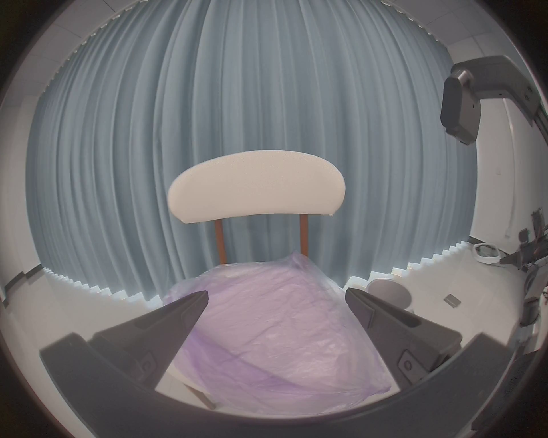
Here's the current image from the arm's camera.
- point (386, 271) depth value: 34 in
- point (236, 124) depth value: 22 in
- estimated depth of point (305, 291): 13 in
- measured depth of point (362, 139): 25 in
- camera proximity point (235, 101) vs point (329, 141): Point (235, 101)
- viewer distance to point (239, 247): 26 in
